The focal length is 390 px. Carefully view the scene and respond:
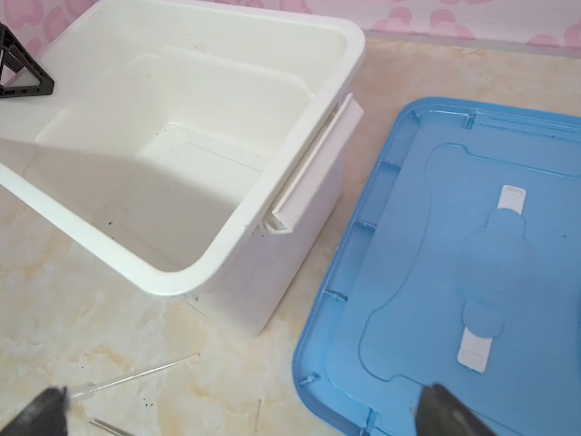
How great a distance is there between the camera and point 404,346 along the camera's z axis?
0.339m

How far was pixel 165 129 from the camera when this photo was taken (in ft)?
1.665

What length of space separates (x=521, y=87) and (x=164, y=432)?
0.488m

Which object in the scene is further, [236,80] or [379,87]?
[379,87]

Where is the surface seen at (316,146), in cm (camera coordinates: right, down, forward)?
(1.5, -4.5, 25.9)

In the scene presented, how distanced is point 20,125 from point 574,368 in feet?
1.642

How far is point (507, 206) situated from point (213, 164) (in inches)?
12.13

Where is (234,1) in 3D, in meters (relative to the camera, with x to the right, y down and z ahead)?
(-0.099, -0.354, 0.650)

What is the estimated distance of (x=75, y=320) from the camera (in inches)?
15.97

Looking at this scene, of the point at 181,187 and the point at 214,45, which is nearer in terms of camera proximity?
the point at 214,45

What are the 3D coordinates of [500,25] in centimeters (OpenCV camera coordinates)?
(25.7, -22.6, 50.9)

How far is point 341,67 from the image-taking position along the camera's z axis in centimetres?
27.3

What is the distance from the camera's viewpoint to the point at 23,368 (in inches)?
15.31

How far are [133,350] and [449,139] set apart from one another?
1.246 ft

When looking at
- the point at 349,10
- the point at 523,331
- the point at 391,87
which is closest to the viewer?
the point at 523,331

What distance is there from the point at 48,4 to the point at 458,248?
2.502 feet

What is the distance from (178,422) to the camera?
0.341 m

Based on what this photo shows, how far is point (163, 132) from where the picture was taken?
0.508m

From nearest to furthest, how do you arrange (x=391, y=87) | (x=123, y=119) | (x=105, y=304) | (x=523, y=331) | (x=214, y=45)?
(x=523, y=331)
(x=214, y=45)
(x=105, y=304)
(x=123, y=119)
(x=391, y=87)

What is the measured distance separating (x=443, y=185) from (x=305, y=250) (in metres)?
0.151

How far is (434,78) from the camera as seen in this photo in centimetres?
48.9

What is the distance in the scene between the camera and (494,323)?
33.7cm
